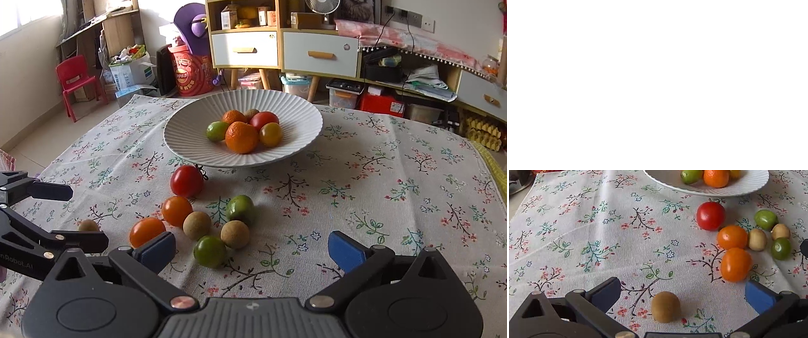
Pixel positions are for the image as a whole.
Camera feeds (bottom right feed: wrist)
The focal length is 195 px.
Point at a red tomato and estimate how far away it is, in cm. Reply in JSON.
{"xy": [710, 216], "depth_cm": 22.9}
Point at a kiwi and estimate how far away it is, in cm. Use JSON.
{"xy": [666, 306], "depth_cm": 15.3}
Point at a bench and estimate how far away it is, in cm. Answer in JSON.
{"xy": [584, 226], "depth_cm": 24.3}
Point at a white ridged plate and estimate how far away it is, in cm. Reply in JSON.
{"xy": [754, 179], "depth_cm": 28.1}
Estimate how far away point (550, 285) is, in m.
0.176
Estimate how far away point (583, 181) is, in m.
0.331
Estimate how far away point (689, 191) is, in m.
0.226
